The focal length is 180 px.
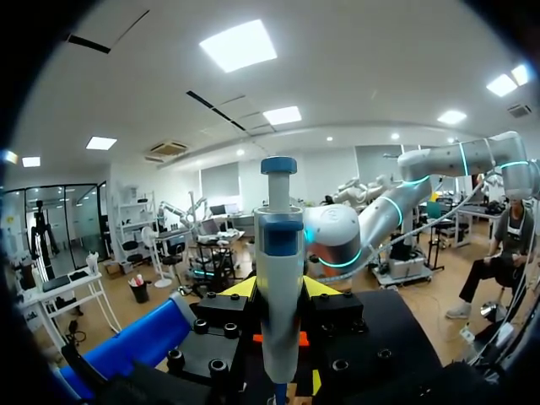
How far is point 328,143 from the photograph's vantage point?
14.946ft

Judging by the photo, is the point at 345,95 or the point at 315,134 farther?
the point at 315,134

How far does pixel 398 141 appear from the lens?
4.033 meters

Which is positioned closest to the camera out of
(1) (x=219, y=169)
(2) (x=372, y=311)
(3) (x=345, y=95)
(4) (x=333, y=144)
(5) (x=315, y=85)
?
(2) (x=372, y=311)

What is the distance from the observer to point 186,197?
220.36 inches

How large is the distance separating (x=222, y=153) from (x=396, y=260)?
4.515 meters

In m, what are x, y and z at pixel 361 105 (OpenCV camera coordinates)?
(1.414, -1.810, 2.418)

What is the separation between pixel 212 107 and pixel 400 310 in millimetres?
2921

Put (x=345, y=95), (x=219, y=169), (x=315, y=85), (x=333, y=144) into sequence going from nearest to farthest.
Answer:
(x=315, y=85)
(x=345, y=95)
(x=333, y=144)
(x=219, y=169)

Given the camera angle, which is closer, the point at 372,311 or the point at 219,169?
the point at 372,311

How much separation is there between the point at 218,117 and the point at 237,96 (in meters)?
0.680

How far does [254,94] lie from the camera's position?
80.90 inches

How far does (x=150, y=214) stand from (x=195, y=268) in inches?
99.53

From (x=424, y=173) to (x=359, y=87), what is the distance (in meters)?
2.304

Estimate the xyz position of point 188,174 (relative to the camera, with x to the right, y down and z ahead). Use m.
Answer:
(-3.215, -1.331, 5.758)

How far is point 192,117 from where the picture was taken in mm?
2355

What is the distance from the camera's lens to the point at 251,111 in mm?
2574

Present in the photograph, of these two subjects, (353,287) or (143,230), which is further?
(143,230)

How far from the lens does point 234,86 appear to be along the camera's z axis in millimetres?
1794

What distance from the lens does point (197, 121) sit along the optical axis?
98.68 inches

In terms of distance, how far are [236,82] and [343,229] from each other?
7.255ft

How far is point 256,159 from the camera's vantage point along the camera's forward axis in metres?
5.450

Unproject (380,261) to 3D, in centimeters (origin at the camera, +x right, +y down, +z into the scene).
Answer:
(141.5, 70.5, 213.8)
